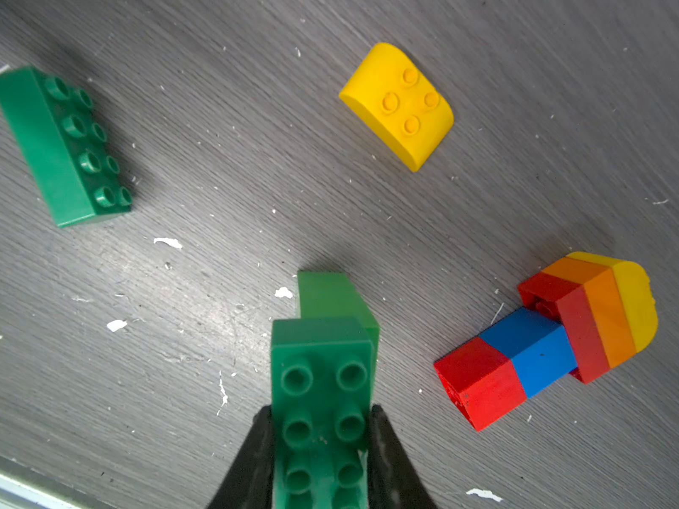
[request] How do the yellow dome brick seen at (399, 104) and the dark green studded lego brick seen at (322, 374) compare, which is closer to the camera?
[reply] The dark green studded lego brick
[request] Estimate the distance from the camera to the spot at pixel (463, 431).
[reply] 22.2 cm
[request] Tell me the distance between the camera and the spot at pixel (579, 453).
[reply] 24.3 cm
